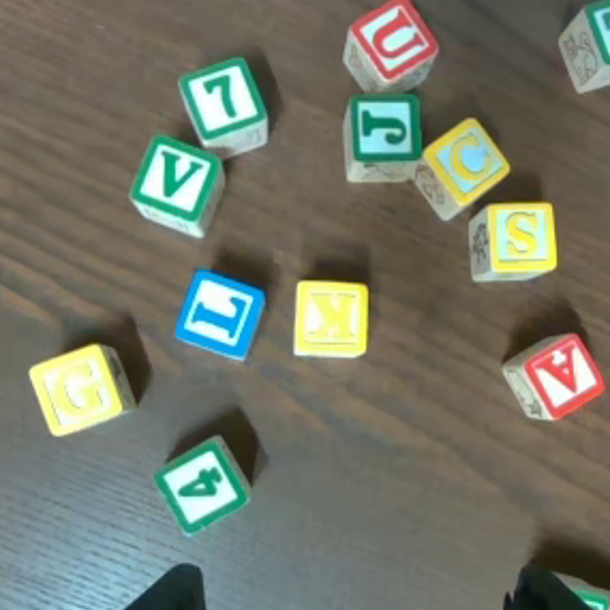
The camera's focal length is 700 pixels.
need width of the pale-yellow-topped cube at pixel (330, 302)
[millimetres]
Around 30 millimetres
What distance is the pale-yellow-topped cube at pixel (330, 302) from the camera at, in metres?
Around 0.294 metres
